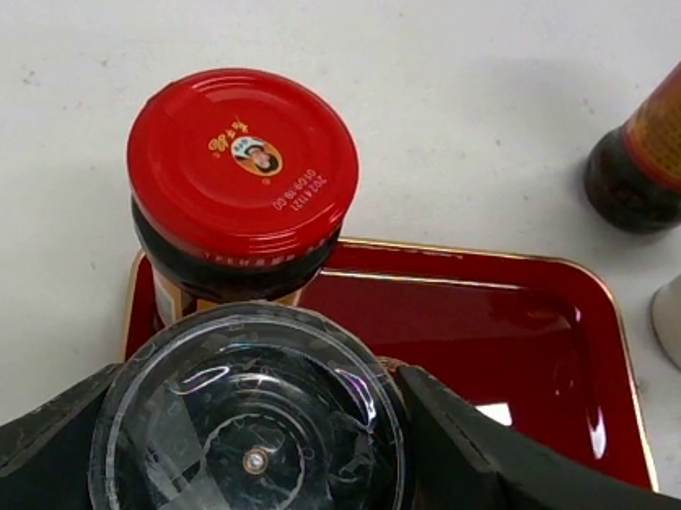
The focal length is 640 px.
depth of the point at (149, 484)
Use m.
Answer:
It's 0.111 meters away.
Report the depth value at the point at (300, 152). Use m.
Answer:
The camera is 0.185 meters from the point at (300, 152).
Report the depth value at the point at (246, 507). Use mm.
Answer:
About 113 millimeters from the camera.
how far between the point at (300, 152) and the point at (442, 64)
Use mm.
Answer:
Somewhere around 263 millimeters.
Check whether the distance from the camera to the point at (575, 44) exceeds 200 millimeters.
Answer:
Yes.
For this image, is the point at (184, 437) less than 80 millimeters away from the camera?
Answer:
No.
